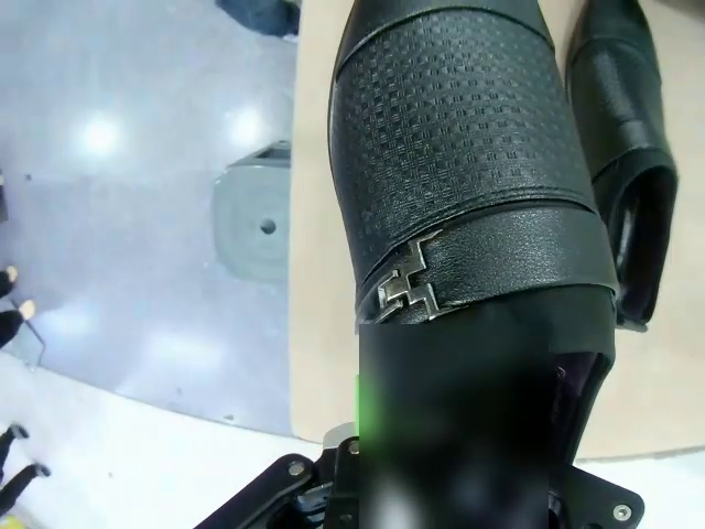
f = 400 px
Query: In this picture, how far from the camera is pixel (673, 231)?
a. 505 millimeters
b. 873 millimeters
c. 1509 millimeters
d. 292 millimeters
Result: d.
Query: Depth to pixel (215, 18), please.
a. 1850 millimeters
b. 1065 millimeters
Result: b.
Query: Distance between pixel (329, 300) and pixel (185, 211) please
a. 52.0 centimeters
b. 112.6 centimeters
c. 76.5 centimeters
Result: b.
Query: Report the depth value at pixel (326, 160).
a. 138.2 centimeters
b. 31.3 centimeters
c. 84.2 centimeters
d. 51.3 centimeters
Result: b.
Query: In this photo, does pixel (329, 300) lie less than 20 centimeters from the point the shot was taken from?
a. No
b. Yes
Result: a.
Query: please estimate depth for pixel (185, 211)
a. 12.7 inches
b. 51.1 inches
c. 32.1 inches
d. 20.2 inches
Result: b.
